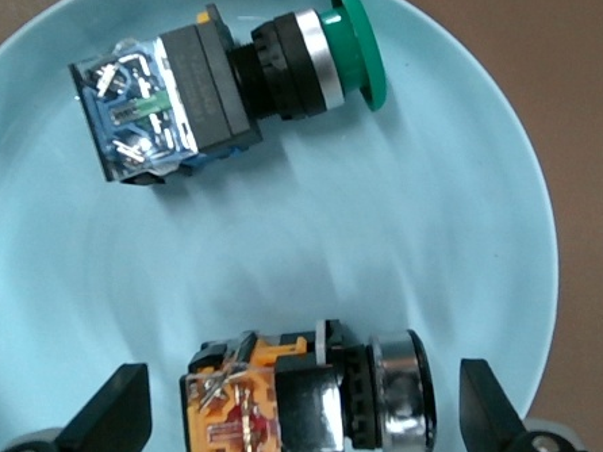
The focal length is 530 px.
### Which way should the end effector shift to line up with the green button at pixel (x=215, y=94), left or right?
Left.

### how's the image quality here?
a bit soft and grainy, but clear enough

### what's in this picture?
two push-button switches, one with a green cap and one with an orange see-through body, sit on a light-blue plate with black gripper fingers at the bottom edge.

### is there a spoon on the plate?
no, there isn't

### Which is closer to the gripper's fingertips, the light-blue plate at pixel (x=26, y=290) or the orange switch at pixel (x=296, y=410)?
The orange switch.

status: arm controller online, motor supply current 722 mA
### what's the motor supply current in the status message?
the motor supply current is 722 mA.

